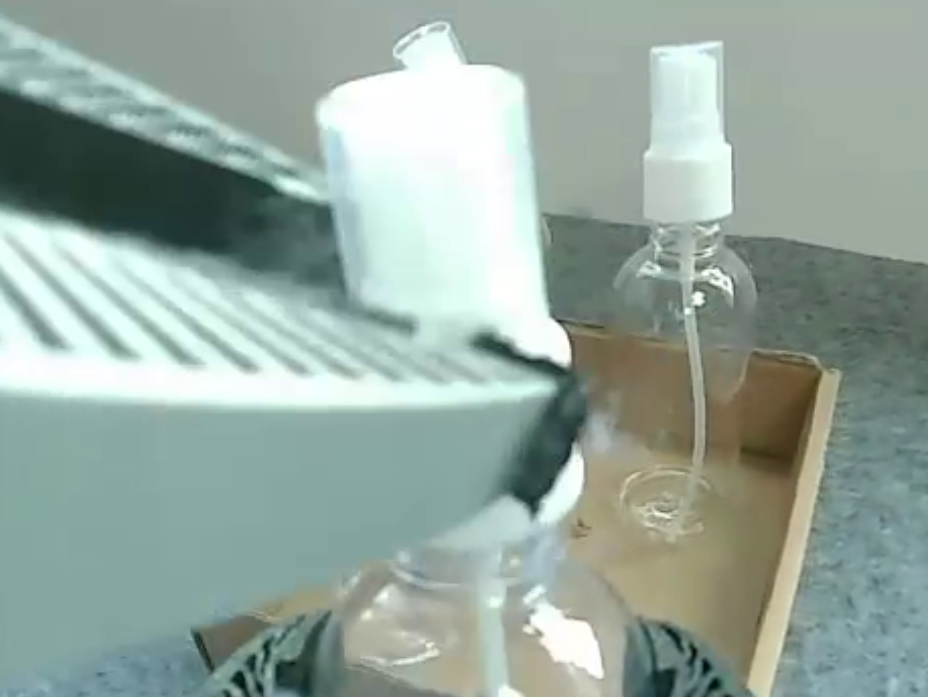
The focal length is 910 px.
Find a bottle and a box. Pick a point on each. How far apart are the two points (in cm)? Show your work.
Bottle: pixel (685, 290), depth ≈ 24.6 cm
Box: pixel (722, 584), depth ≈ 28.0 cm
Gap across the image ≈ 8.6 cm
Depth gap = 28.0 - 24.6 = 3.4 cm
Straight-line distance = √(gap across the image² + depth gap²) = √(8.6² + 3.4²) = 9.2 cm
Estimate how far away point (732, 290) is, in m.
0.248
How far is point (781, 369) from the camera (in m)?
0.302
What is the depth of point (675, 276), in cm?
24.4
